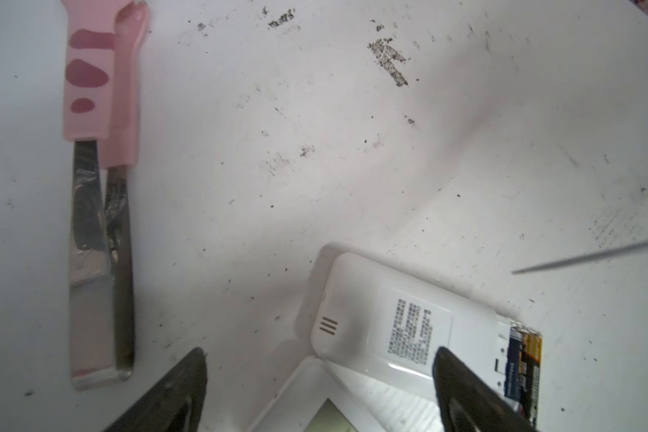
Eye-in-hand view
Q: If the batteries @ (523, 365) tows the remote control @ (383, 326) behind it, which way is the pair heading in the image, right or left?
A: Right
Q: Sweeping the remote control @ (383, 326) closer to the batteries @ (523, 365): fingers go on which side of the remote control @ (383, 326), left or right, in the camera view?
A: Left
